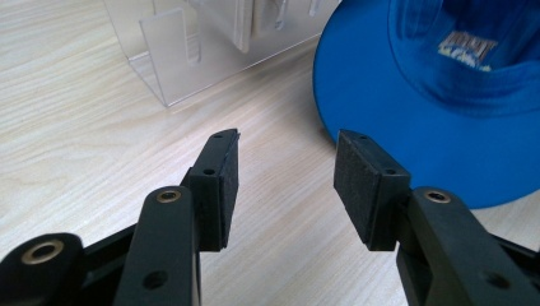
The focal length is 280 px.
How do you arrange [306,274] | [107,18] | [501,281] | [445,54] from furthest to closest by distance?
[107,18], [445,54], [306,274], [501,281]

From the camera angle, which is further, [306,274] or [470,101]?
[470,101]

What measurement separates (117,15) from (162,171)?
11.9cm

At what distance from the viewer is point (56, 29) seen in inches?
9.45

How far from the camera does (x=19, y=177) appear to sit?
0.16 m

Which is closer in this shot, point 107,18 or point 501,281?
point 501,281

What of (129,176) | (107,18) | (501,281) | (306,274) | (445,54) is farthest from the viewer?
(107,18)

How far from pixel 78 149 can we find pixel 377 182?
0.18 meters

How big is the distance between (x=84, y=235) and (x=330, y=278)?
0.439 feet

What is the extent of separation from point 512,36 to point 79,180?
0.29 metres

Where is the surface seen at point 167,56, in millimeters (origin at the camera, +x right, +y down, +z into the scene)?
(-64, -60, 171)

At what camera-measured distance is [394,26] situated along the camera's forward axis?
0.18 meters

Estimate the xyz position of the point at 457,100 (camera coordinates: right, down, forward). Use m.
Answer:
(0.125, -0.035, 0.183)

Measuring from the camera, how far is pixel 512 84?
17.2cm

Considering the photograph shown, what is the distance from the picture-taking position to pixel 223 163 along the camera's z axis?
86 millimetres

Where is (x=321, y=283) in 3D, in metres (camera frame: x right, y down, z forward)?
(0.027, 0.068, 0.145)

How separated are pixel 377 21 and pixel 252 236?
0.520 feet

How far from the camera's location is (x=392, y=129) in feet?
0.61

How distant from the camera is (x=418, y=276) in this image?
0.228 feet

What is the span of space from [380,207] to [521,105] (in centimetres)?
16.0

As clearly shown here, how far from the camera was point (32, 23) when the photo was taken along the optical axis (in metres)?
0.24

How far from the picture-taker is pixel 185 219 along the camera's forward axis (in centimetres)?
6.5

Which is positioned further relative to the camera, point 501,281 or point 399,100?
point 399,100
